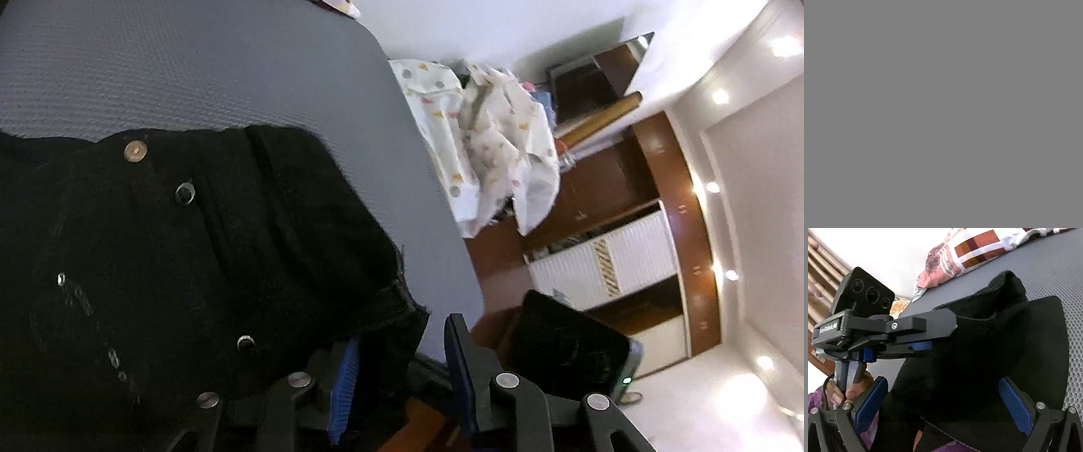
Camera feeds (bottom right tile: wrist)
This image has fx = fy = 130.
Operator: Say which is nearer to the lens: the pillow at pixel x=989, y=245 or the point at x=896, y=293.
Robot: The pillow at pixel x=989, y=245
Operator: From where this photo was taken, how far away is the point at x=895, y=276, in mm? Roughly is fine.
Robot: 903 mm
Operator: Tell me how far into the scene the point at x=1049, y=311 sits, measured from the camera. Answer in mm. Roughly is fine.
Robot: 125 mm
